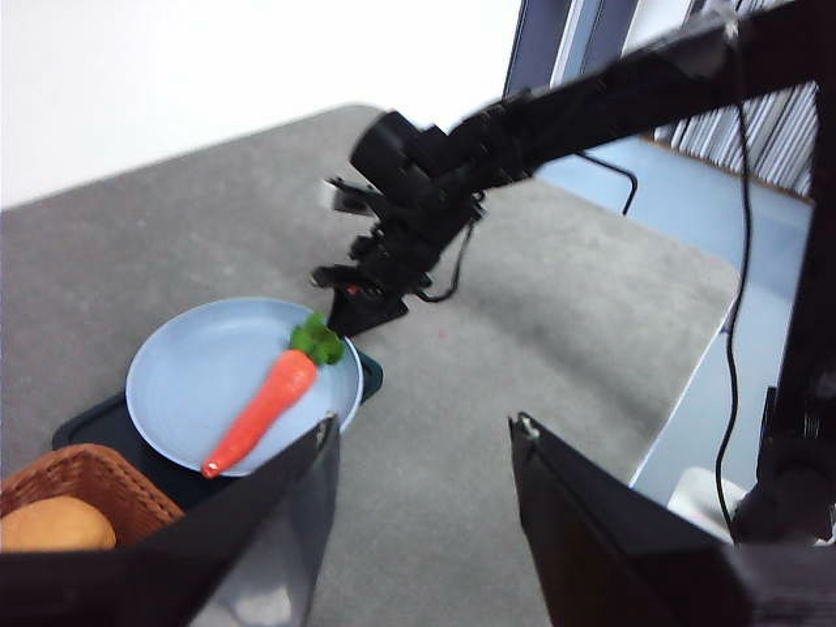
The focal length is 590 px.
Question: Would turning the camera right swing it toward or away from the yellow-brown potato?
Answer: away from

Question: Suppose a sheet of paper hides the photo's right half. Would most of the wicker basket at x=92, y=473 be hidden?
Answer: no

